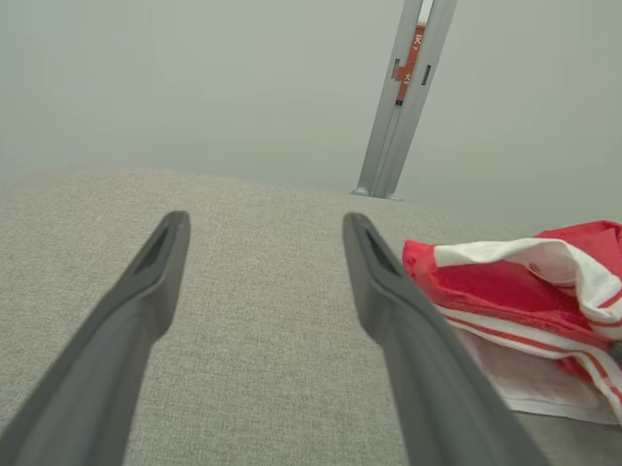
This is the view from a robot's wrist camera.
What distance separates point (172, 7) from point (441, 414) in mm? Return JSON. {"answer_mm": 734}
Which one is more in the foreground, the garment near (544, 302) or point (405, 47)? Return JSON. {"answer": "garment near (544, 302)"}
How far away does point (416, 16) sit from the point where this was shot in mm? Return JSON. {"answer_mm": 651}
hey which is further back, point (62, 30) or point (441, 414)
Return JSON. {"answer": "point (62, 30)"}
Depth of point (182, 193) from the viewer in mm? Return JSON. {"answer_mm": 407}
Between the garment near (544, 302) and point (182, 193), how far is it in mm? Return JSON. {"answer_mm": 332}
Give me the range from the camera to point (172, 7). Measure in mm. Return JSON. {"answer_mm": 608}
